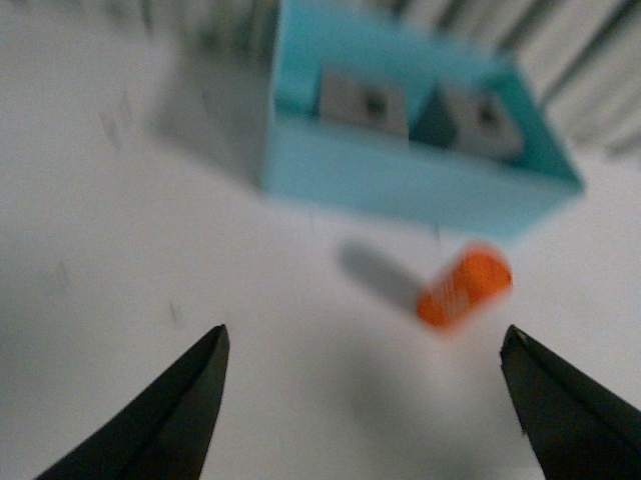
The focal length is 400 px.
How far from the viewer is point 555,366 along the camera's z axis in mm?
83

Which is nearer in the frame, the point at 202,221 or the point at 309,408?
the point at 309,408

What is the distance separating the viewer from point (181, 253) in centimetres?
36.0

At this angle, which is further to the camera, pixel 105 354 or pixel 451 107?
pixel 451 107

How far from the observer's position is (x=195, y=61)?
518 millimetres

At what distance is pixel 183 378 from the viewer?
0.078 m

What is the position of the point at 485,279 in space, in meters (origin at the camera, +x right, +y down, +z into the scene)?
(0.130, 0.026, 0.313)

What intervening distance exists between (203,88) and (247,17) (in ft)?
0.334

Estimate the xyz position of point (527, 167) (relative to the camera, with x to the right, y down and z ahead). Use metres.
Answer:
(0.237, -0.090, 0.455)

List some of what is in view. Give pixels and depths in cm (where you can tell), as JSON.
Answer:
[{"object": "box", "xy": [400, 180]}, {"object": "orange cylinder", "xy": [464, 286], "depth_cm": 32.5}]

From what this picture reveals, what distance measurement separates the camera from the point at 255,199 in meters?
0.420

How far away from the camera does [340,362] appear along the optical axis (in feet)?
1.110

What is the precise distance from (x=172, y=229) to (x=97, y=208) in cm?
7.0

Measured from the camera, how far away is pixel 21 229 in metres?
0.333

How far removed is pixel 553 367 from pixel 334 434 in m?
0.251

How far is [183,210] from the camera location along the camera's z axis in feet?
1.273

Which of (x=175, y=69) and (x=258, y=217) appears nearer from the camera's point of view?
(x=258, y=217)
